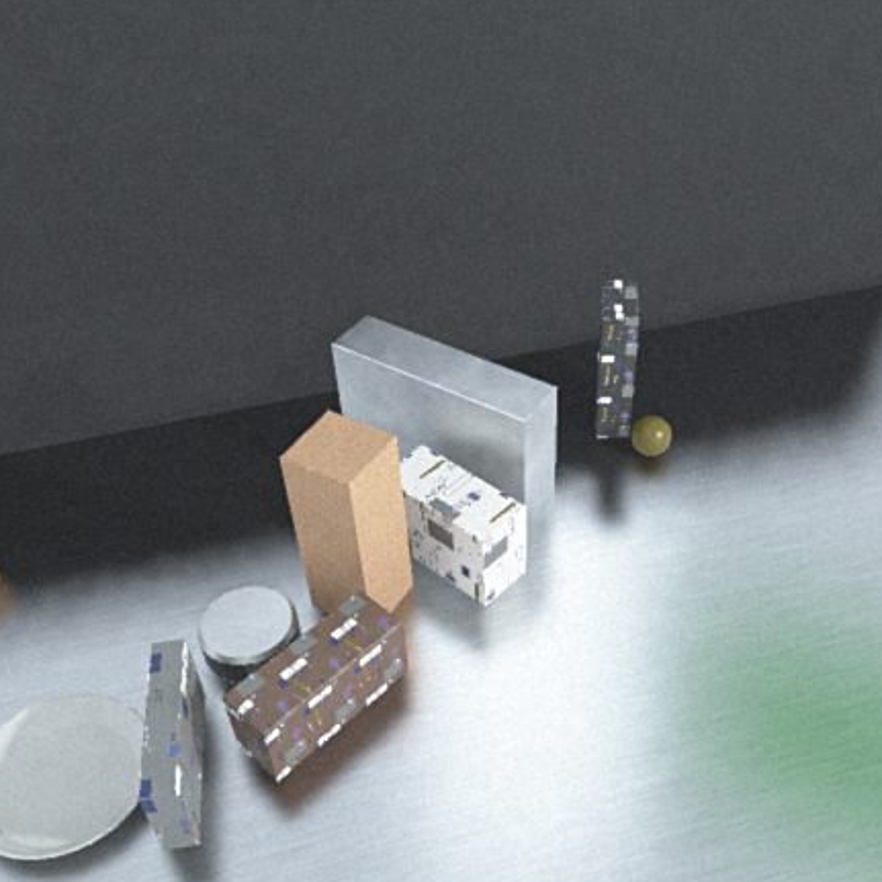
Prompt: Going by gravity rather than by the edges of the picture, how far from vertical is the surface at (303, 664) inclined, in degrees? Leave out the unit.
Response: 90

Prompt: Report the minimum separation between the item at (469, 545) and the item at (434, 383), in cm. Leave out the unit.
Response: 1.2

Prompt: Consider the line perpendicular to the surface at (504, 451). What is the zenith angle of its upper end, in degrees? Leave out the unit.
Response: 90

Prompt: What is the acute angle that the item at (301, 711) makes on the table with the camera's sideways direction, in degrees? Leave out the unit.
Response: 46

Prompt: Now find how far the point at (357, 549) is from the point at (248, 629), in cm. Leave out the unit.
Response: 12.5

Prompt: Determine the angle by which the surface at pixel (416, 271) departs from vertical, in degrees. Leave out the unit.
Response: 0

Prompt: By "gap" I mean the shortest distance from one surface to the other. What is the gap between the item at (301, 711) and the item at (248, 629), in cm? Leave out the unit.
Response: 2.7

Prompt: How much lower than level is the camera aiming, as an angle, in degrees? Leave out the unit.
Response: 41

